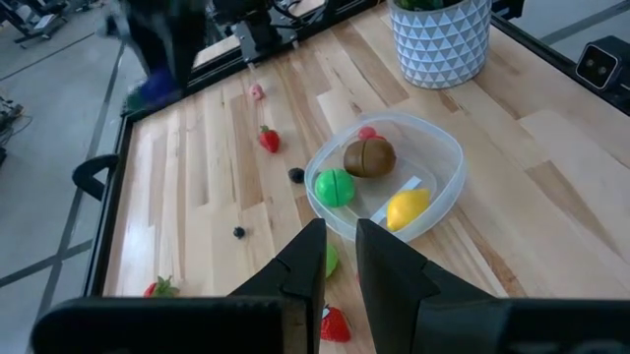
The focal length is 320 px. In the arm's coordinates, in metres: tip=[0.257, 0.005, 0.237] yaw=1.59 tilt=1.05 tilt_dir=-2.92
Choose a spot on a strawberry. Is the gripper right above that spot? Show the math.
Strawberry: at (336, 330)
Where the gripper would land: below the image
Gap right in the image ≈ -0.075 m
Gap up in the image ≈ 0.025 m
Image right, in the arm's axes = (cos(yaw), sin(yaw)) = (cos(1.59), sin(1.59)) = (-0.019, 1.000)
Image up, in the arm's axes = (-sin(yaw), cos(yaw)) = (-1.000, -0.019)
Move = gap right × image right + gap up × image up = -0.075 × (-0.019, 1.000) + 0.025 × (-1.000, -0.019) = (-0.024, -0.075) m
New position = tip + move = (0.257, 0.005) + (-0.024, -0.075) = (0.233, -0.070) m
Distance to move = √((-0.024)² + (-0.075)²) = 0.079 m
Lined up (within 0.02 m)? 0.079 ≥ 0.02, so no
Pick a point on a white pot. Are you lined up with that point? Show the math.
White pot: at (440, 35)
Where the gripper would land: below the image
Gap right in the image ≈ 0.104 m
Gap up in the image ≈ 0.345 m
Image right, in the arm's axes = (cos(yaw), sin(yaw)) = (cos(1.59), sin(1.59)) = (-0.019, 1.000)
Image up, in the arm's axes = (-sin(yaw), cos(yaw)) = (-1.000, -0.019)
Move = gap right × image right + gap up × image up = 0.104 × (-0.019, 1.000) + 0.345 × (-1.000, -0.019) = (-0.347, 0.097) m
New position = tip + move = (0.257, 0.005) + (-0.347, 0.097) = (-0.090, 0.102) m
Distance to move = √((-0.347)² + 0.097²) = 0.360 m
Lined up (within 0.02 m)? 0.360 ≥ 0.02, so no
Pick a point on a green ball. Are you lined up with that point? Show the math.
Green ball: at (336, 182)
Where the gripper would land: below the image
Gap right in the image ≈ -0.057 m
Gap up in the image ≈ 0.178 m
Image right, in the arm's axes = (cos(yaw), sin(yaw)) = (cos(1.59), sin(1.59)) = (-0.019, 1.000)
Image up, in the arm's axes = (-sin(yaw), cos(yaw)) = (-1.000, -0.019)
Move = gap right × image right + gap up × image up = -0.057 × (-0.019, 1.000) + 0.178 × (-1.000, -0.019) = (-0.177, -0.060) m
New position = tip + move = (0.257, 0.005) + (-0.177, -0.060) = (0.080, -0.055) m
Distance to move = √((-0.177)² + (-0.060)²) = 0.187 m
Lined up (within 0.02 m)? 0.187 ≥ 0.02, so no
